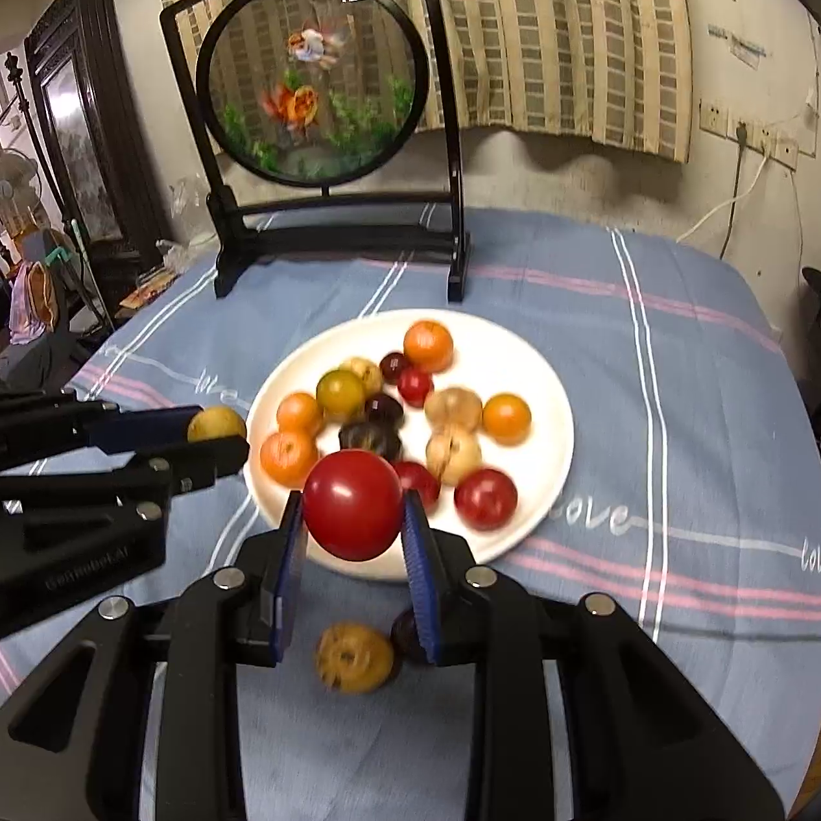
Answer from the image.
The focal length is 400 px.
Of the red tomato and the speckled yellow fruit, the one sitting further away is the speckled yellow fruit.
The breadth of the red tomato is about 0.027 m.
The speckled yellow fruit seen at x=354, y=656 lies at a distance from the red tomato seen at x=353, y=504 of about 0.142 m.
